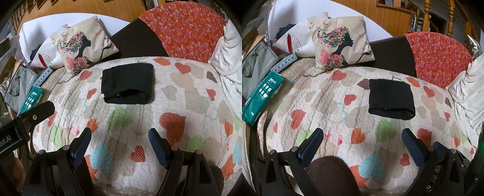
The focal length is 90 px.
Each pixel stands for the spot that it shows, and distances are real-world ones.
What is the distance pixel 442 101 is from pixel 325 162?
66.9cm

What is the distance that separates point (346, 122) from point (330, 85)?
22.3cm

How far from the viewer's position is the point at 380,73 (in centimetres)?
55.4

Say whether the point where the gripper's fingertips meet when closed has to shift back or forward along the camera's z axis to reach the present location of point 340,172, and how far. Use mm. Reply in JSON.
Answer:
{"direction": "forward", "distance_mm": 75}

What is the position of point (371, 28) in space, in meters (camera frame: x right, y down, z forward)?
(0.068, -0.553, 0.545)

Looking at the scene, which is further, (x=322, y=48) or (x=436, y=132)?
(x=322, y=48)

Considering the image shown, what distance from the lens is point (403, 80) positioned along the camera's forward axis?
0.519 m

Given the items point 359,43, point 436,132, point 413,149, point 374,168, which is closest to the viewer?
point 413,149

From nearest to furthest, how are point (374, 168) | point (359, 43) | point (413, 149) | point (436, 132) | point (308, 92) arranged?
point (413, 149) < point (374, 168) < point (436, 132) < point (308, 92) < point (359, 43)

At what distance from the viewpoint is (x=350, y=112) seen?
366 mm

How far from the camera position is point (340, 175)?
0.640 feet

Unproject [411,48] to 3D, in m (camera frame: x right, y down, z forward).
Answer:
(0.308, -0.335, 0.456)

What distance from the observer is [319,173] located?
17.9cm

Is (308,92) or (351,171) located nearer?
(351,171)

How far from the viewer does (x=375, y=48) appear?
0.546 m

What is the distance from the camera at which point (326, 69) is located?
0.507m

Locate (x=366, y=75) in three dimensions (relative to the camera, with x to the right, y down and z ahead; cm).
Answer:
(2.4, -14.8, 52.6)

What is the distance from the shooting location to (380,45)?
1.705 feet

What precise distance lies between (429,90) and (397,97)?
318 mm

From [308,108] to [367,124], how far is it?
25.6 cm

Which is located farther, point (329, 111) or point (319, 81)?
point (319, 81)

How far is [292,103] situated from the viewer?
0.343 metres

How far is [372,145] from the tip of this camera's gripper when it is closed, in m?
0.191

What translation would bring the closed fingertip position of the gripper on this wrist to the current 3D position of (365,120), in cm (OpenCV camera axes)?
(1.2, 3.9, 21.9)

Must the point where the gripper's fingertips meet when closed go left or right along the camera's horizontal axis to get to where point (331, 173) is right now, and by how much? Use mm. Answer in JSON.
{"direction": "left", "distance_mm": 87}

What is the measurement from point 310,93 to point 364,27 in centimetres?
61.6

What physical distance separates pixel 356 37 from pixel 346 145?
569 mm
